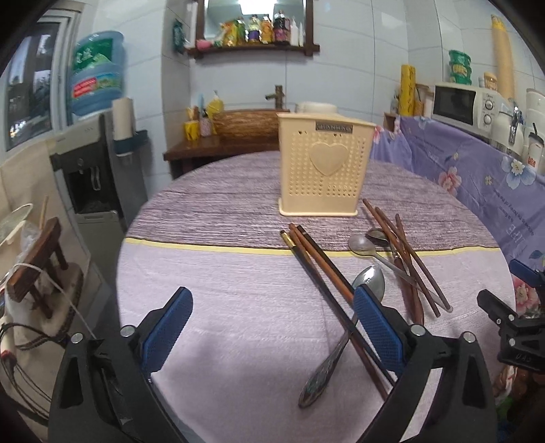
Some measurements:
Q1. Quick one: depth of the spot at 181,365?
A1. 13.4 centimetres

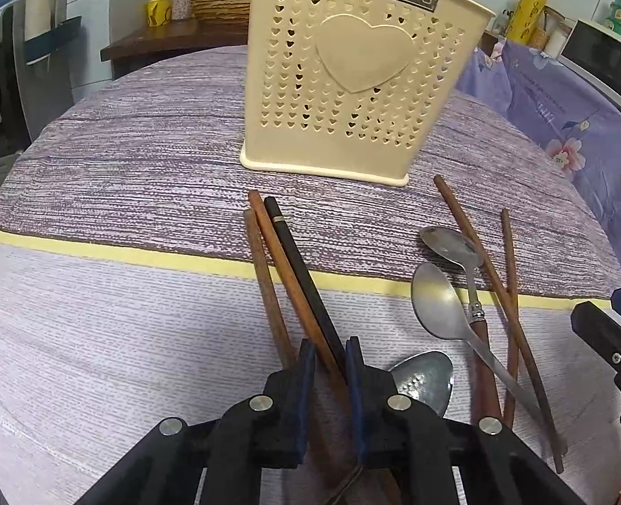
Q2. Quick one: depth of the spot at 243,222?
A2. 17.5 centimetres

